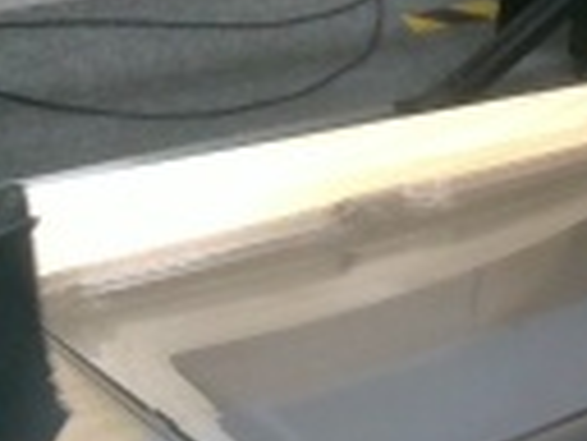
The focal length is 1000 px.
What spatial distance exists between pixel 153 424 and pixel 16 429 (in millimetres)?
124

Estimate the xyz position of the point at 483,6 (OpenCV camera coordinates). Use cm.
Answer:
(32.7, -36.5, 166.6)

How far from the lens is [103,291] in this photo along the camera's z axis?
26.0cm

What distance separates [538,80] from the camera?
1.438m

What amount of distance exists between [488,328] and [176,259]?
86 mm

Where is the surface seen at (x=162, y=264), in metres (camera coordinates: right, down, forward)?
(-0.034, 0.011, 0.272)

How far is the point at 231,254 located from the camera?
0.279 meters

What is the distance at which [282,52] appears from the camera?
148.6 centimetres

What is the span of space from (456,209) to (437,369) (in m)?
0.077

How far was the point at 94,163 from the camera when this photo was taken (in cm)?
125.7

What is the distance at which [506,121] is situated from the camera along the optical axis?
351mm

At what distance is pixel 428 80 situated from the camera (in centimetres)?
149.7

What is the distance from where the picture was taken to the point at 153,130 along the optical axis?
131.6 centimetres

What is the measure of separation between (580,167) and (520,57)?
1109mm

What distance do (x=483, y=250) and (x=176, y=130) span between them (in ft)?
3.466

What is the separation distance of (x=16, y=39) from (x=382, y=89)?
51.9cm

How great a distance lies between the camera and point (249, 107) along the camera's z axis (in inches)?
54.29

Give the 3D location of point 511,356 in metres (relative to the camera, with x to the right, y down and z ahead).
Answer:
(0.056, 0.034, 0.252)
